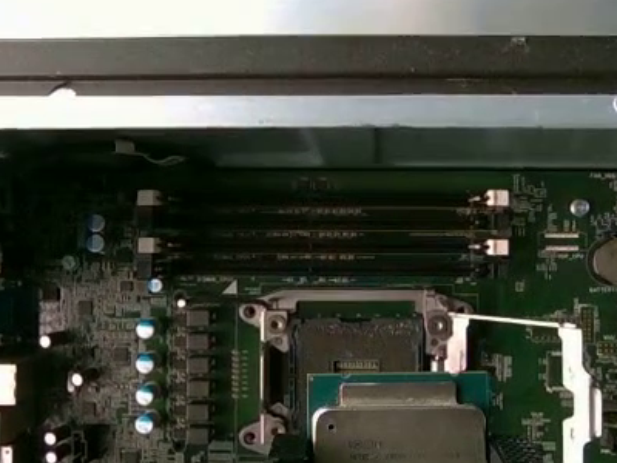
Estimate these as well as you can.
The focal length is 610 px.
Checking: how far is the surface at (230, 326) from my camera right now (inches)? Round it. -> It's 11 inches away.
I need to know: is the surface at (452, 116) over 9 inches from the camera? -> no
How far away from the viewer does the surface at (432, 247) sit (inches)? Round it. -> Estimated at 10 inches.
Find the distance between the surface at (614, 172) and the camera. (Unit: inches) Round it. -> About 10 inches.
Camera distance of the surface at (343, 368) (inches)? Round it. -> The depth is 11 inches.
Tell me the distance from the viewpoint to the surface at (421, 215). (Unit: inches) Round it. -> Roughly 10 inches from the viewpoint.
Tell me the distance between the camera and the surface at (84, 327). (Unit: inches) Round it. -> Looks like 11 inches.
